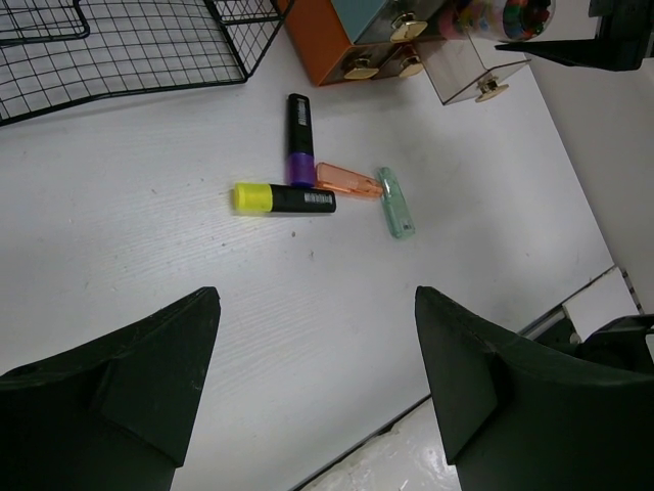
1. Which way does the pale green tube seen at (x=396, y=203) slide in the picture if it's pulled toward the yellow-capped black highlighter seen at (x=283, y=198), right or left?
left
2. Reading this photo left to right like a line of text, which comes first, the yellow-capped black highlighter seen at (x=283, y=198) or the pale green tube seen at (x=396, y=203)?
the yellow-capped black highlighter
